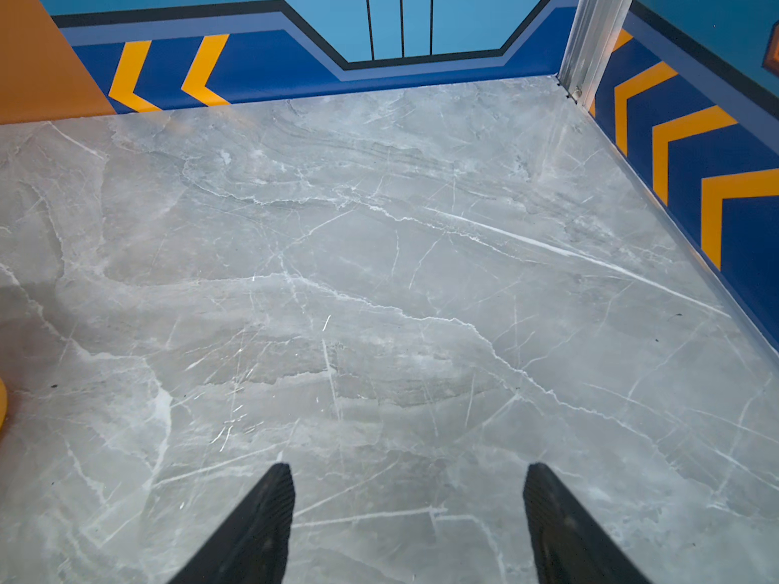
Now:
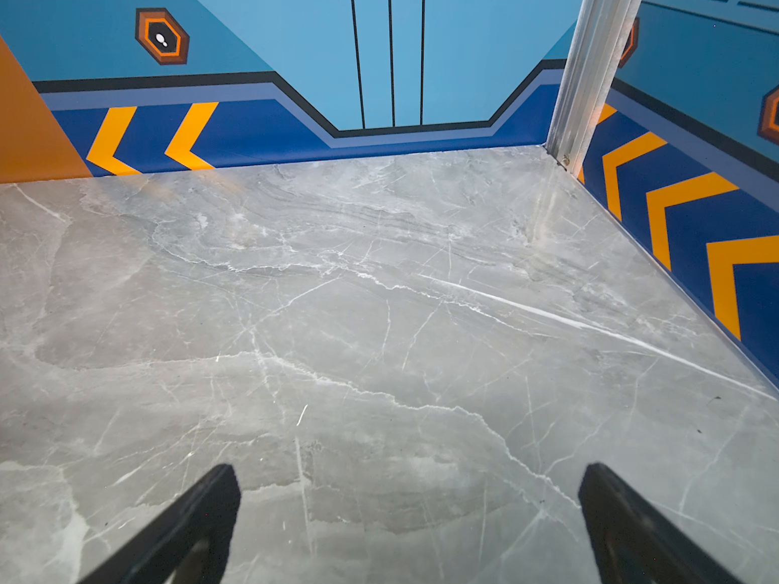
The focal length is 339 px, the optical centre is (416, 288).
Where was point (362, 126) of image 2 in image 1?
[371, 57]
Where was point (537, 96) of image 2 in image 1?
[552, 20]
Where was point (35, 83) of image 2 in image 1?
[54, 18]
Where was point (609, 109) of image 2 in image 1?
[625, 35]
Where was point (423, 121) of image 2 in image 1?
[433, 51]
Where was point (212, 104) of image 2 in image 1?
[223, 37]
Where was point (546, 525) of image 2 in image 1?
[519, 404]
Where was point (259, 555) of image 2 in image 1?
[300, 418]
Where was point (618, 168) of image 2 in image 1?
[629, 100]
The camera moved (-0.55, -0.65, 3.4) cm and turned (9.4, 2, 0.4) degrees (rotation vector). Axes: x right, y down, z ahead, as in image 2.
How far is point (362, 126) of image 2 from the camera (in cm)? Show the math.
In image 1: (371, 57)
Lens distortion: small, but non-square pixels can throw off triangulation
Estimated depth ≈ 42.1 cm
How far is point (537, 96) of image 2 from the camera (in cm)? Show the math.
In image 1: (552, 20)
Lens distortion: small, but non-square pixels can throw off triangulation
Estimated depth ≈ 43.7 cm
